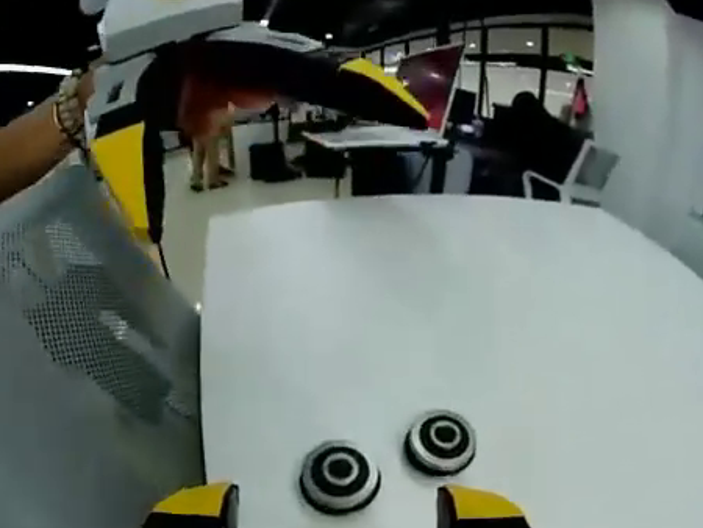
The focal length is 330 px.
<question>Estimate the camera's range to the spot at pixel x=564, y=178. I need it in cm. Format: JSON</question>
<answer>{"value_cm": 150.3}</answer>
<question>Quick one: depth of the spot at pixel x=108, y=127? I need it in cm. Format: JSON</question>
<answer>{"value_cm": 9.8}</answer>
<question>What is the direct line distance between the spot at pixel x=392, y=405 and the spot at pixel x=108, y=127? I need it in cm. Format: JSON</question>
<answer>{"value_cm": 23.1}</answer>
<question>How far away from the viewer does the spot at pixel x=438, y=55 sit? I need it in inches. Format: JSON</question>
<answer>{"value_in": 24.8}</answer>
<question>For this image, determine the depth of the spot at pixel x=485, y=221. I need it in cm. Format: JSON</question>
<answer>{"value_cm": 57.9}</answer>
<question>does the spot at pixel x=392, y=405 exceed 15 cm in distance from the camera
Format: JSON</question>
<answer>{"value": true}</answer>
